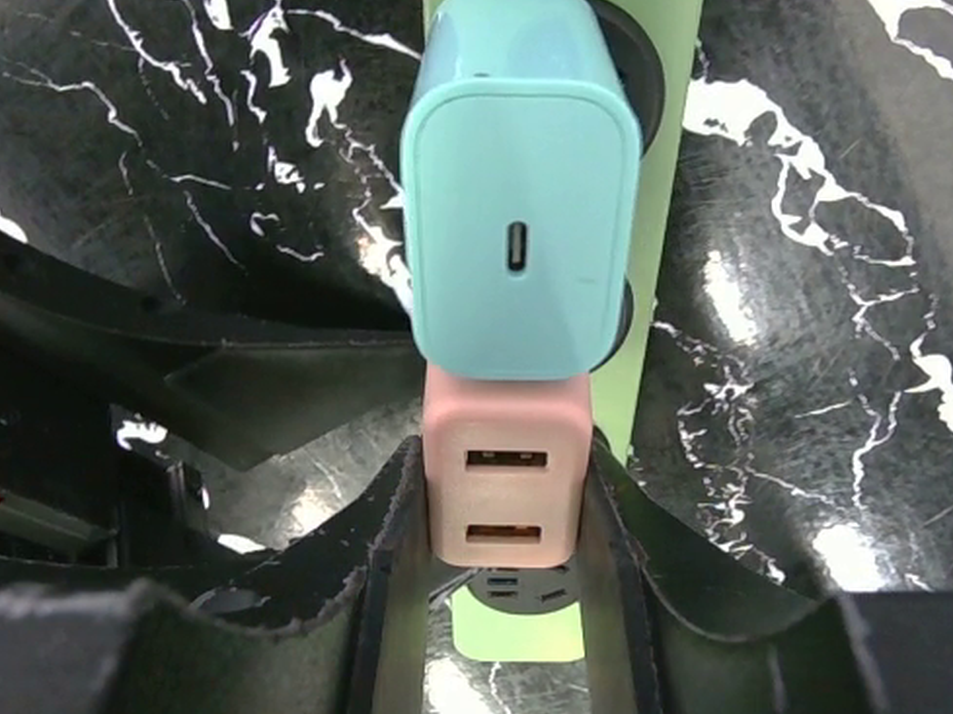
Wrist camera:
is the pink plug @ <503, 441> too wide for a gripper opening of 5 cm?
no

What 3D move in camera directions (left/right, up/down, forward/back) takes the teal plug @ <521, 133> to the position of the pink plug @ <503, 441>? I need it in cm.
left 0.2 / down 4.0 / forward 2.5

